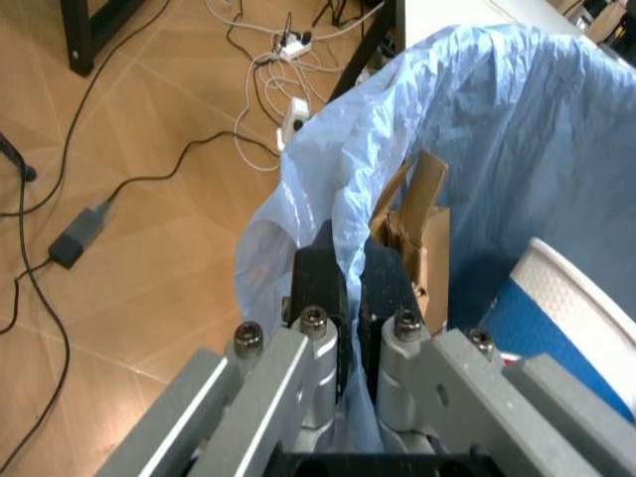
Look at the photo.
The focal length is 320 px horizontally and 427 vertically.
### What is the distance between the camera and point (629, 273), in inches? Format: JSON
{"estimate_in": 7.3}

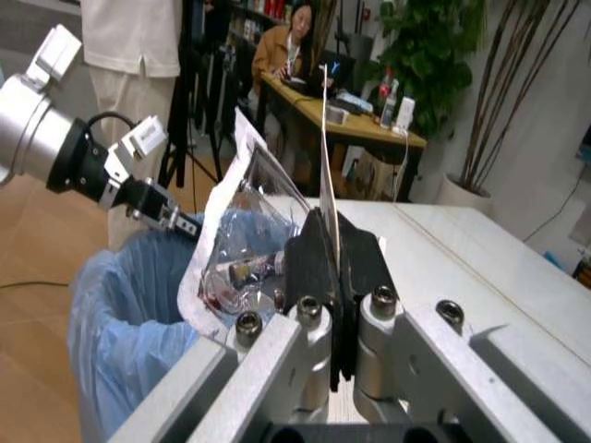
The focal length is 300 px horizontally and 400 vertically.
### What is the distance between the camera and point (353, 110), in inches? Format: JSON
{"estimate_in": 73.5}

